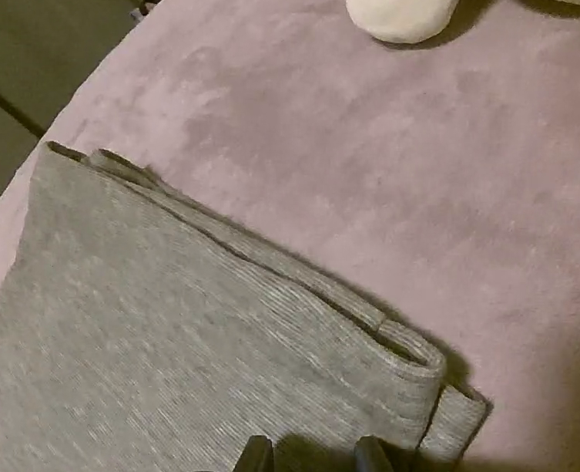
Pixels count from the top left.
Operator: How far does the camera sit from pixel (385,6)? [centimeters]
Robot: 26.0 cm
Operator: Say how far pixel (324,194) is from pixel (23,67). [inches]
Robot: 43.1 in
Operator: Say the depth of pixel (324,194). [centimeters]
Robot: 25.1 cm
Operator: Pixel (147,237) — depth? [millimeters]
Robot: 272 mm
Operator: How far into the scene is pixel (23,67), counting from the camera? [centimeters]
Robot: 110.9 cm
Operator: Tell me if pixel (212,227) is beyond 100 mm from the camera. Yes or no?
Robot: yes
